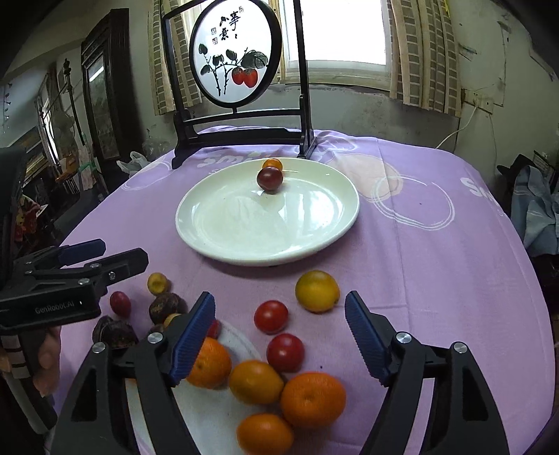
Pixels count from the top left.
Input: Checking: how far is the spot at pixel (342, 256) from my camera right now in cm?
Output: 24.0 cm
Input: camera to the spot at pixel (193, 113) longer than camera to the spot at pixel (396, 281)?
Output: yes
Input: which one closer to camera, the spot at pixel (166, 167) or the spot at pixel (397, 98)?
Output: the spot at pixel (166, 167)
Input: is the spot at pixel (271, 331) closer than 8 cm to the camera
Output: no
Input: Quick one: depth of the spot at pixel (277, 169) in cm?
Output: 32.3 cm
